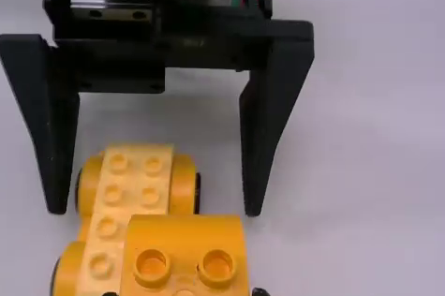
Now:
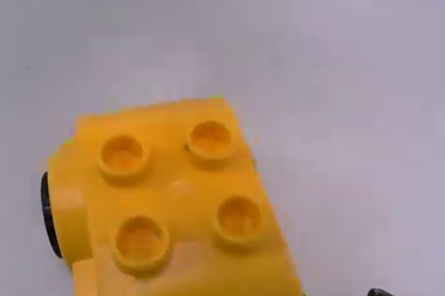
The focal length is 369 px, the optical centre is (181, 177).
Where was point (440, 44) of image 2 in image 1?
[415, 125]
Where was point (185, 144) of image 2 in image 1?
moved
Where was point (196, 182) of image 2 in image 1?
moved
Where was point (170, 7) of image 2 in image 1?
[215, 78]
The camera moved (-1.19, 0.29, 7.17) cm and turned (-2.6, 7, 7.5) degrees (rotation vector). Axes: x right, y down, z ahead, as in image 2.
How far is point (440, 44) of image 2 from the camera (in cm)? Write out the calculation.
Same point in image 1: (415, 125)
Lens distortion: too large to triangulate
Estimated depth ≈ 17.9 cm
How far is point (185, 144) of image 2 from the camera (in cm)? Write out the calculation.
Same point in image 1: it moved, so can't triangulate
Estimated depth ≈ 7.3 cm
